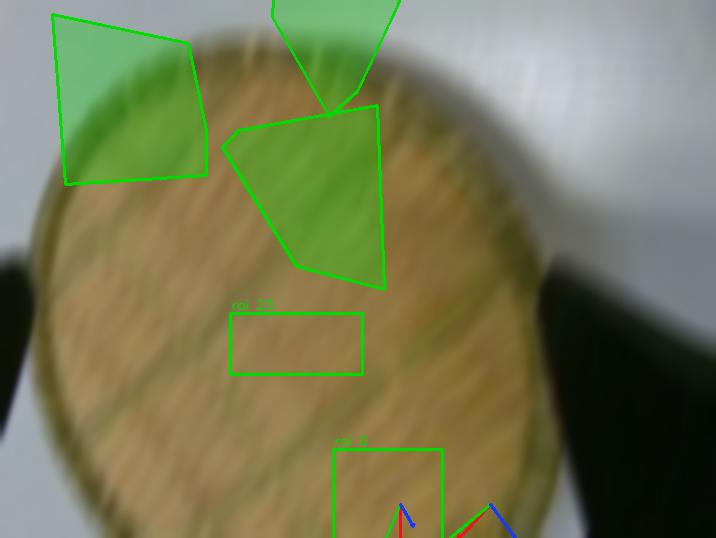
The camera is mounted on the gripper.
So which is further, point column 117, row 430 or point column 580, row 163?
point column 117, row 430
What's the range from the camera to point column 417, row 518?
0.243 metres
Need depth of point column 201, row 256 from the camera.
0.264 metres
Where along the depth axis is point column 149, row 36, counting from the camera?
0.270 metres
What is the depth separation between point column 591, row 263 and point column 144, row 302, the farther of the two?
0.054 metres
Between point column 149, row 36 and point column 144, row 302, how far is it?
0.086 metres
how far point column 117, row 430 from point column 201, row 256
0.067 metres
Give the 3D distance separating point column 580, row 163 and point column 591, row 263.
0.025 metres
